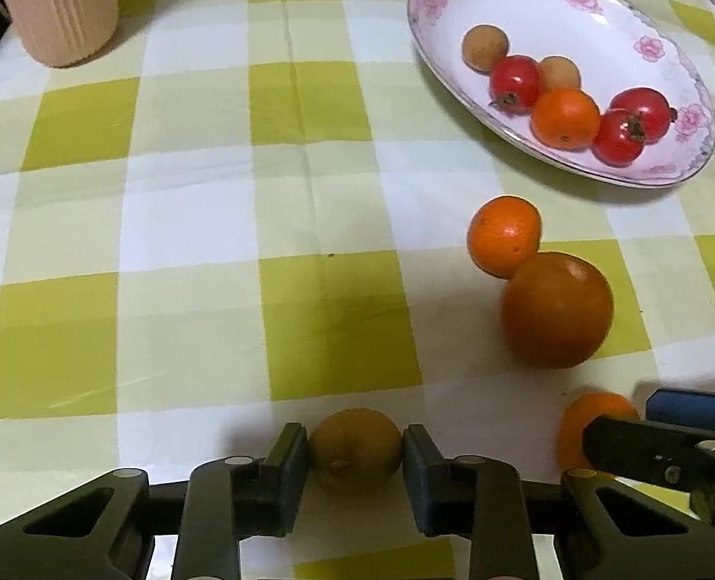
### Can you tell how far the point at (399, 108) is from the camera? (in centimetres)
Estimated at 24.0 cm.

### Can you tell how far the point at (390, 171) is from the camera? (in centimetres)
Estimated at 22.4 cm.

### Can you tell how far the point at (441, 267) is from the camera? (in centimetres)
Estimated at 20.7 cm.

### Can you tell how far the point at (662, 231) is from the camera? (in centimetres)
Estimated at 23.3 cm.

